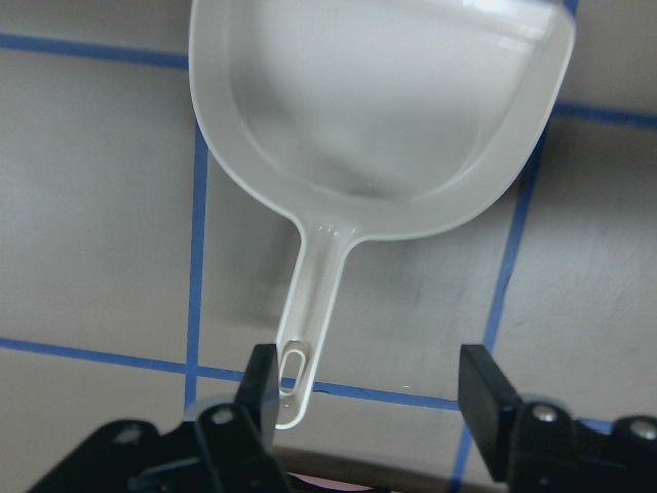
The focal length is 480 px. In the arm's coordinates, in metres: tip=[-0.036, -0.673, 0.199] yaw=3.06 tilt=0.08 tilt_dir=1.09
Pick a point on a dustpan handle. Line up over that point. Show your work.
Dustpan handle: pixel (326, 243)
Going straight down, the gripper lands at: (367, 234)
Gap right in the picture ≈ -0.025 m
Gap up in the picture ≈ 0.001 m
Picture right, in the arm's axes = (cos(yaw), sin(yaw)) = (cos(3.06), sin(3.06)) = (-0.997, 0.082)
Picture up, in the arm's axes = (-sin(yaw), cos(yaw)) = (-0.082, -0.997)
Move = gap right · picture right + gap up · picture up = -0.025 · (-0.997, 0.082) + 0.001 · (-0.082, -0.997) = (0.025, -0.003) m
Goal = tip + move = (-0.036, -0.673) + (0.025, -0.003) = (-0.011, -0.676) m
Length of the move = √(0.025² + (-0.003)²) = 0.025 m
Already lined up (within 0.02 m)? 0.025 ≥ 0.02, so no
